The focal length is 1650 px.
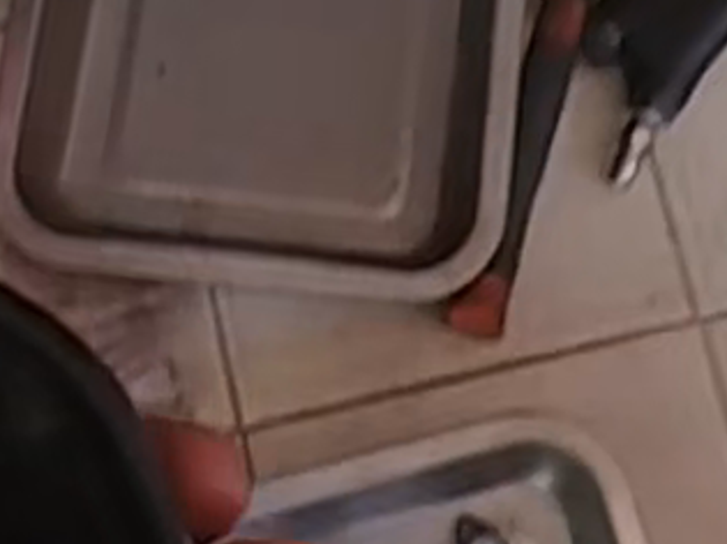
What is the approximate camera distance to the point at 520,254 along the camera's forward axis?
2.273 ft

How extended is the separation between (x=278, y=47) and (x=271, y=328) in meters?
0.127

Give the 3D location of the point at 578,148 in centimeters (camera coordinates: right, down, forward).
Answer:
(9.3, -5.4, 71.1)

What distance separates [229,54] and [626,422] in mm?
238

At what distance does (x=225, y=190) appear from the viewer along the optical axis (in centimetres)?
71.7

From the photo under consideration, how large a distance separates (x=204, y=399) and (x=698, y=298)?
0.216 metres

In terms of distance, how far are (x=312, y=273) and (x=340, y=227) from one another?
3.6 centimetres

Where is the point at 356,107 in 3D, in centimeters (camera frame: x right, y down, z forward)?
(-0.3, -7.3, 72.8)

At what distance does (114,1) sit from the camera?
2.397 feet

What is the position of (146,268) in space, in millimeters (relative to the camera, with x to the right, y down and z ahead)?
(-88, -2, 677)

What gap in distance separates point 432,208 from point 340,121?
5.8 centimetres

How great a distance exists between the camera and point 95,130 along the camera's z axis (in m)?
0.719

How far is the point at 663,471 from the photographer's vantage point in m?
0.696

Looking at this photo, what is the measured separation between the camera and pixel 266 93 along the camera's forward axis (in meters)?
0.732

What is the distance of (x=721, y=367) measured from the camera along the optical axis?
70.8cm

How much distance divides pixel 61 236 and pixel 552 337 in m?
0.210

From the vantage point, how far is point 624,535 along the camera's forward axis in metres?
0.656

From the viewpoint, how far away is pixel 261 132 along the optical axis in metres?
0.726
